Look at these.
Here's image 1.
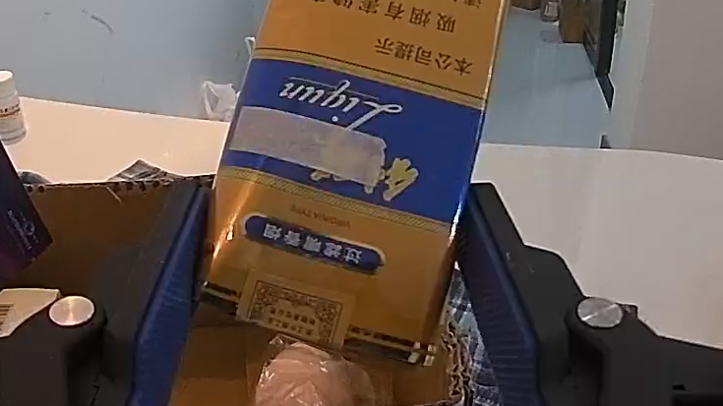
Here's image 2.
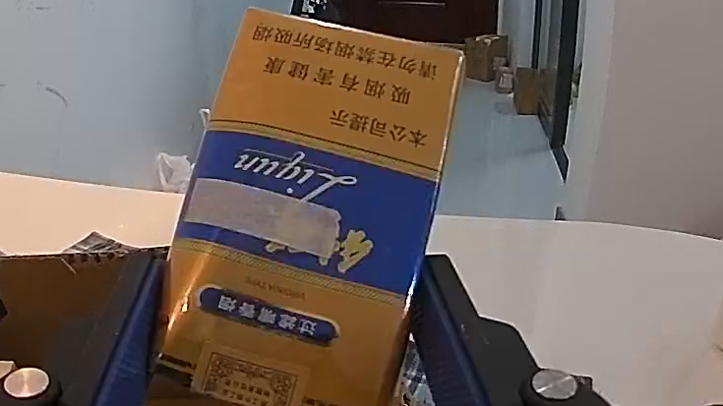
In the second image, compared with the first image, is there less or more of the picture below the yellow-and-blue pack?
Less
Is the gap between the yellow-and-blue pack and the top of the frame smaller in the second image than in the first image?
No
